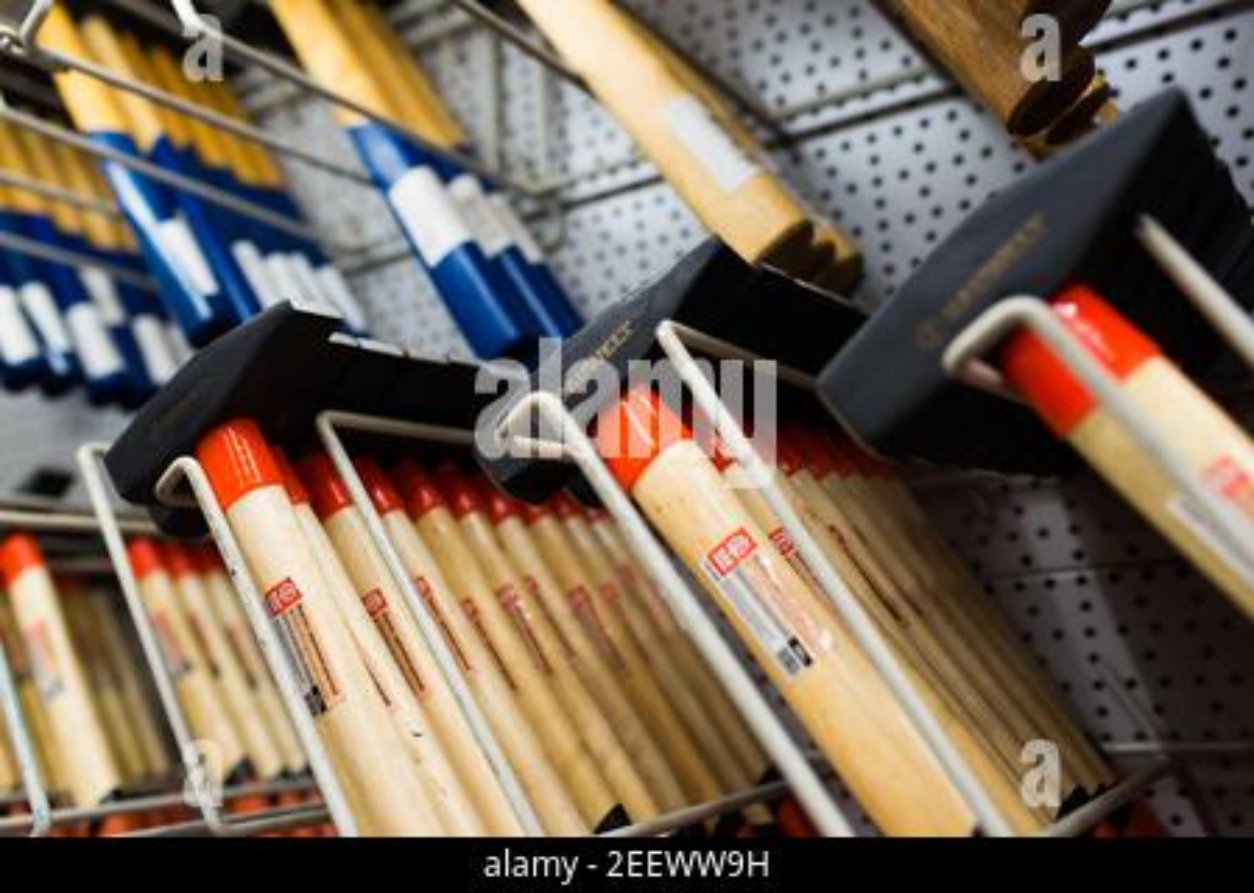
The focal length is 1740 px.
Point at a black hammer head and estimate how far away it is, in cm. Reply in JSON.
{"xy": [696, 308], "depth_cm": 58.9}
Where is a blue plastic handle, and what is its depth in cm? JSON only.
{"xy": [448, 246], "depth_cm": 77.1}
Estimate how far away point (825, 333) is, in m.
0.675
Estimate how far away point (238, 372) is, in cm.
58.4
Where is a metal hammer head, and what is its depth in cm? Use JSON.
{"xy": [1040, 263], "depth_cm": 49.6}
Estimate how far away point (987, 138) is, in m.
0.748
